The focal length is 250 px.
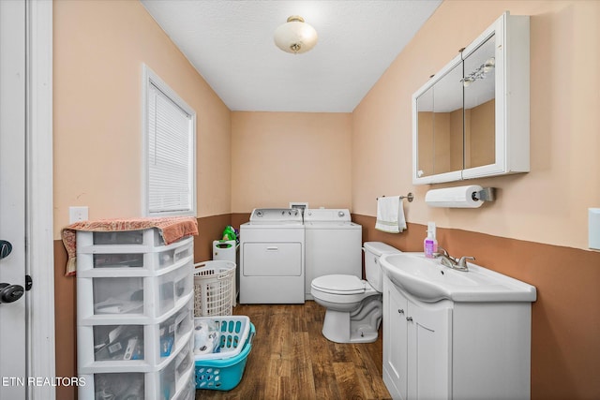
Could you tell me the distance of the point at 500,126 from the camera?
1.03m

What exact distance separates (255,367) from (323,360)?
1.57 feet

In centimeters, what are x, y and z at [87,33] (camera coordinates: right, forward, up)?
(-96, 114, 75)

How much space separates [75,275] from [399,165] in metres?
2.13

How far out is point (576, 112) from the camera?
845 millimetres

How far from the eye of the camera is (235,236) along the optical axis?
290 cm

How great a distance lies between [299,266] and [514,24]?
2.41 metres

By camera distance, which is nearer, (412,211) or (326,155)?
(412,211)

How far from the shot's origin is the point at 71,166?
3.49ft

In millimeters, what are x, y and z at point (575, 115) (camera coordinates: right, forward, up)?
(922, 849, 283)

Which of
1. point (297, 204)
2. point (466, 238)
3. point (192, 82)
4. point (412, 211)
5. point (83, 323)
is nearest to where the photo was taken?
point (83, 323)

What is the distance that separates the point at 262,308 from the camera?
8.80 feet

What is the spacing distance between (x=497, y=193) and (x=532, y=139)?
0.26 m

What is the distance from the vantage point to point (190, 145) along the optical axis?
7.70 feet

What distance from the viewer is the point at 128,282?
3.53 feet

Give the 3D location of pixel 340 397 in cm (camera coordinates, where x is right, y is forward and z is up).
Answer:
(23, 146, -114)

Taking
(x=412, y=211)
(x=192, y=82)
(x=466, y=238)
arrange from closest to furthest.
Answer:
(x=466, y=238), (x=412, y=211), (x=192, y=82)

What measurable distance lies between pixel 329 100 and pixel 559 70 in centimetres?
239

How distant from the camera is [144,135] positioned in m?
1.57

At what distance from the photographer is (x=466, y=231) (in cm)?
133

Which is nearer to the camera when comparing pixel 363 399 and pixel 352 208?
pixel 363 399

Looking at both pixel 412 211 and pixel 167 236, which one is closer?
pixel 167 236

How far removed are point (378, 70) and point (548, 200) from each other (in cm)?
191
